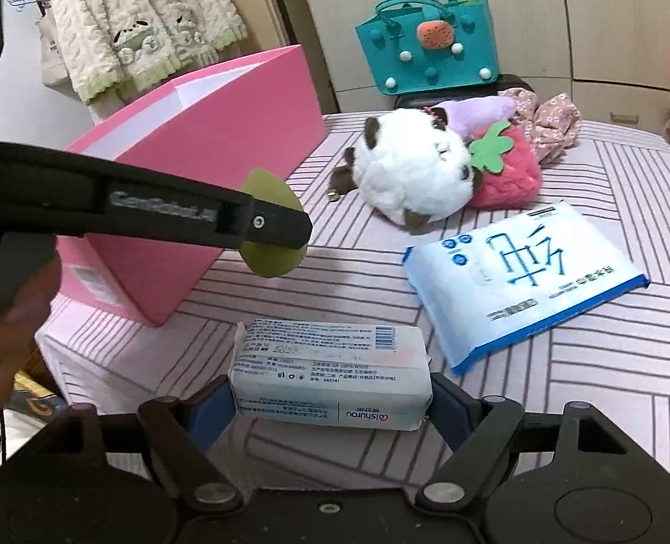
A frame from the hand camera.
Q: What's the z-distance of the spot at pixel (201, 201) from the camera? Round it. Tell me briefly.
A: The depth of the spot at pixel (201, 201) is 0.11 m.
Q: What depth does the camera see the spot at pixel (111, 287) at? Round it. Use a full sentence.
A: From where the picture was taken, the spot at pixel (111, 287) is about 0.22 m away.
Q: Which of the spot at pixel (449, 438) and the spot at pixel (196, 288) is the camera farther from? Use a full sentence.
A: Between the spot at pixel (196, 288) and the spot at pixel (449, 438), the one that lies farther from the camera is the spot at pixel (196, 288).
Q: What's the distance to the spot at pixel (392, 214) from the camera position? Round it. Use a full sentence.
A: The camera sees the spot at pixel (392, 214) at a depth of 0.25 m.
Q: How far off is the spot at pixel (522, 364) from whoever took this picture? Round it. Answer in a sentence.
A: The distance between the camera and the spot at pixel (522, 364) comes out to 0.16 m.
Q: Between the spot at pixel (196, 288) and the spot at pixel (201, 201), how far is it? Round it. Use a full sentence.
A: The distance from the spot at pixel (201, 201) to the spot at pixel (196, 288) is 0.17 m.
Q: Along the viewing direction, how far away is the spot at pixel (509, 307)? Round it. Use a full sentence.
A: Looking through the camera, the spot at pixel (509, 307) is about 0.17 m away.
